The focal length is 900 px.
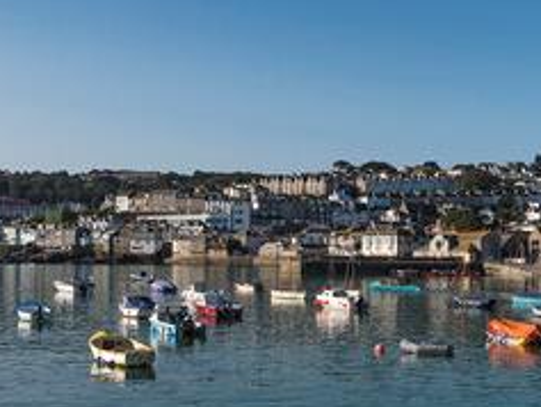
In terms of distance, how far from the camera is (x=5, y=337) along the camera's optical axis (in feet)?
160

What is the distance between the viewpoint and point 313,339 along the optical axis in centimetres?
4726

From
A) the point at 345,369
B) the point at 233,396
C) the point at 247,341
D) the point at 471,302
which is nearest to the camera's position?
the point at 233,396

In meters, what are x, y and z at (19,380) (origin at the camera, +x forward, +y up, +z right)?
(33.63, -6.42, -8.94)

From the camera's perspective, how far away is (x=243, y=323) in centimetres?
5616

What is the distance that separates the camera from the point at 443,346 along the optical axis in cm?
4086

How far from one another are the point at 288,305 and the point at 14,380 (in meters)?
40.5

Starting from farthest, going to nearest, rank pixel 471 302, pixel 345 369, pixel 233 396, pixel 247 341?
pixel 471 302
pixel 247 341
pixel 345 369
pixel 233 396

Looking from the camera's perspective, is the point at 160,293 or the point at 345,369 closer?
the point at 345,369

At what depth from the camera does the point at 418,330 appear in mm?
53286

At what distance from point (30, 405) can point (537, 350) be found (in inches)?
944

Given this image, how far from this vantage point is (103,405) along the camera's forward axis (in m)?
27.9

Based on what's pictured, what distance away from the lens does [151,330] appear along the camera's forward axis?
158ft

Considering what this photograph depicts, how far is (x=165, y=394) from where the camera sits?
1180 inches

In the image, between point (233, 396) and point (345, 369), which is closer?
point (233, 396)

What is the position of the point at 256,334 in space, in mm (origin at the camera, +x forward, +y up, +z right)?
(49313, -7164, -716)

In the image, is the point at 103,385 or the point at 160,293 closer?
the point at 103,385

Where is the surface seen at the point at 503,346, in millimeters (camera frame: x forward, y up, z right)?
(43267, -7028, 11454)

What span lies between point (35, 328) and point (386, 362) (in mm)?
23403

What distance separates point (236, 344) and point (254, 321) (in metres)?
13.0

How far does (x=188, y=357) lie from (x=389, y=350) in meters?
9.48

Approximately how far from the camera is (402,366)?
121 feet

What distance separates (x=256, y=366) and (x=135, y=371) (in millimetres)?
4987
